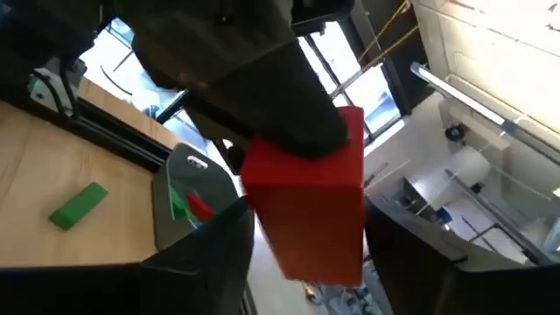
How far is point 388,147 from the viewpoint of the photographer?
372.1 cm

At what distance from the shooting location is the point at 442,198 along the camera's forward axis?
3739 millimetres

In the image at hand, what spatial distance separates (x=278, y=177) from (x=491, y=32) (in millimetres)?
3097

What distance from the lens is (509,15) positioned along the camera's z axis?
218.0 centimetres

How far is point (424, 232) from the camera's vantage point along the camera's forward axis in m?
0.07

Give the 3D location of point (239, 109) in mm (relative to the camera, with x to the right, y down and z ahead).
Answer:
(-13, -14, 83)

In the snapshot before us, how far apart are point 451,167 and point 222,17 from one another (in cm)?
428.9

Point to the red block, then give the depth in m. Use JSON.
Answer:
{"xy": [316, 197], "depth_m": 0.083}

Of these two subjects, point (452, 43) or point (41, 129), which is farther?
point (452, 43)

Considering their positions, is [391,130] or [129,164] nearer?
[129,164]

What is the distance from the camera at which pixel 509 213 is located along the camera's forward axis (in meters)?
3.55

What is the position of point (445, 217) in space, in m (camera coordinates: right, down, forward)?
(1.965, 0.727, 3.479)

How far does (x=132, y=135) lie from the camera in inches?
20.10

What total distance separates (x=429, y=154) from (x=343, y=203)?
163.41 inches

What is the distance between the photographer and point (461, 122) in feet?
11.85

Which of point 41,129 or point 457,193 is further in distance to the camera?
point 457,193

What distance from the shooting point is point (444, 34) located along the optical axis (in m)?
2.87

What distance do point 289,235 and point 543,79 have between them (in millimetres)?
3090
